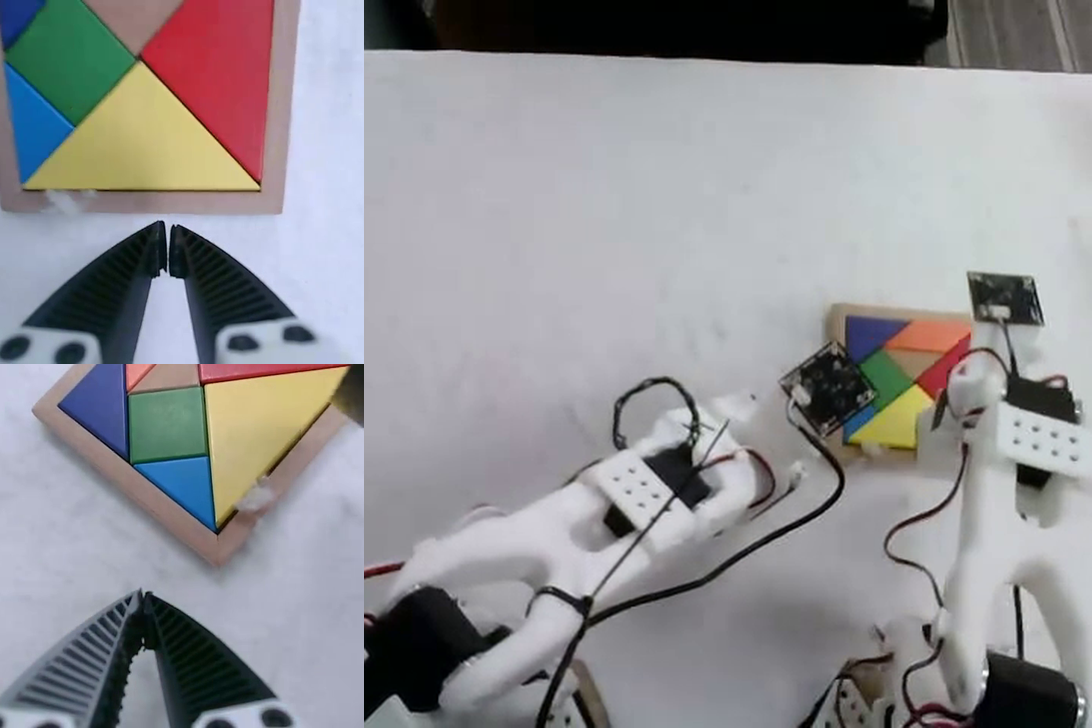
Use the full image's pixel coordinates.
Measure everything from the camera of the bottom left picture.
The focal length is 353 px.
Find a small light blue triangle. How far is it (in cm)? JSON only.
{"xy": [182, 481], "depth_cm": 15.6}
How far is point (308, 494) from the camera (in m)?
0.153
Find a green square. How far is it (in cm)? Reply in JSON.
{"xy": [168, 423], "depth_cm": 16.2}
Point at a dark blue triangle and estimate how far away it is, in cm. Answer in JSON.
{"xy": [99, 398], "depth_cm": 17.0}
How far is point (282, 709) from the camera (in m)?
0.077
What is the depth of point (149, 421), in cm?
16.4
